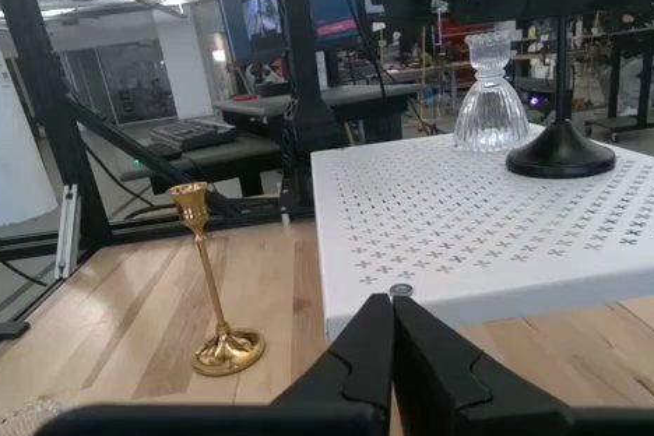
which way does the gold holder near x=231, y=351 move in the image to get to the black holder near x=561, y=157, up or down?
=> up
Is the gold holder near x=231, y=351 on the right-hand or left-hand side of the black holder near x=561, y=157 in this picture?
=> left
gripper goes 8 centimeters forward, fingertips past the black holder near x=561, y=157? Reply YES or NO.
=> NO
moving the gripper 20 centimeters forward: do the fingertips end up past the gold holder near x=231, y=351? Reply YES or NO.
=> NO
